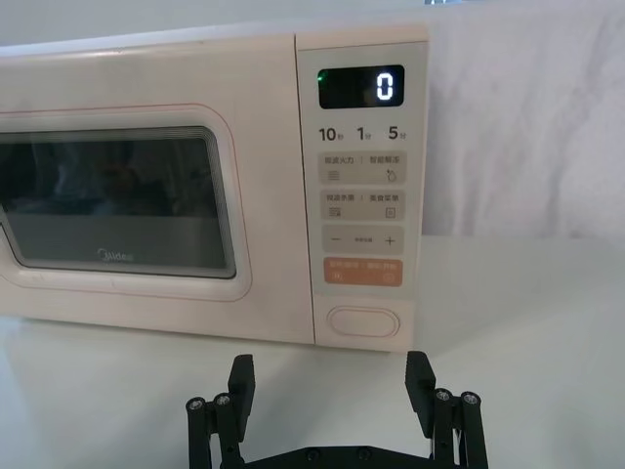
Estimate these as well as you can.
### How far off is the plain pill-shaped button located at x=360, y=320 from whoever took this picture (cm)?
30.8

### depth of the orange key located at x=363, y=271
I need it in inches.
11.3

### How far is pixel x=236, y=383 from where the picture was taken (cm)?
15.5

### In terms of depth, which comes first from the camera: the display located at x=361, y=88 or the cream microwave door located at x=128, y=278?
display

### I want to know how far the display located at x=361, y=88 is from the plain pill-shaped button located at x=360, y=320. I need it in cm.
17.4

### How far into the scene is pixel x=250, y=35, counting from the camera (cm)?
24.3

